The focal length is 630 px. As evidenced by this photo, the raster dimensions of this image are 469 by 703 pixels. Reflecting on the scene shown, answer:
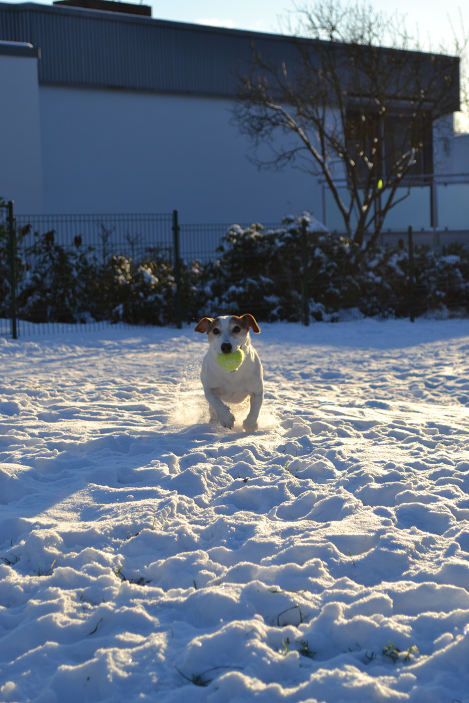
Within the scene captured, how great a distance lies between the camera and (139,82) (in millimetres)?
18891

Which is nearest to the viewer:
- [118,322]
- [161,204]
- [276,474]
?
[276,474]

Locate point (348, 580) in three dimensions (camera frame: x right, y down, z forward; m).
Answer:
(0.48, 0.96, 2.63)

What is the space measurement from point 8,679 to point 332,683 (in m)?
1.05

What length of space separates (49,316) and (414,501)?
9.99 meters

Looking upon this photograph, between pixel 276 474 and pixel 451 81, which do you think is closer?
pixel 276 474

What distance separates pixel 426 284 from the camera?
50.5ft

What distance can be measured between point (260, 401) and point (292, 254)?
9.14m

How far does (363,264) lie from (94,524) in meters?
12.7

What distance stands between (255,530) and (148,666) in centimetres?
110

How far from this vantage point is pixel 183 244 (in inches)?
653

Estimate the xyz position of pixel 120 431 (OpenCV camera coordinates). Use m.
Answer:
(-0.91, 0.63, 4.97)

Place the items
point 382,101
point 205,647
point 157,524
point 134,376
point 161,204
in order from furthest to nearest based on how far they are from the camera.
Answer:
point 161,204
point 382,101
point 134,376
point 157,524
point 205,647

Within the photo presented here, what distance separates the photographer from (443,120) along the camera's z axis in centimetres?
1722

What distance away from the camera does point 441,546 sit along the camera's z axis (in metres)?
2.91

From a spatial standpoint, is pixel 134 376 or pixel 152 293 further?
pixel 152 293

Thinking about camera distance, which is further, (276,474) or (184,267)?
(184,267)

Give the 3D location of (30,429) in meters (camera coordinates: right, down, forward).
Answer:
(-1.62, 0.62, 5.01)

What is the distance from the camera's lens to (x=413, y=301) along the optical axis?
14.5m

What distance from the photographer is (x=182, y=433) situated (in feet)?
16.4

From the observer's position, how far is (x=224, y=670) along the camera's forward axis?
2.08 meters

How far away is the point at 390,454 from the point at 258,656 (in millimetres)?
2375

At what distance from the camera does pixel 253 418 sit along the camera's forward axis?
5.07 metres
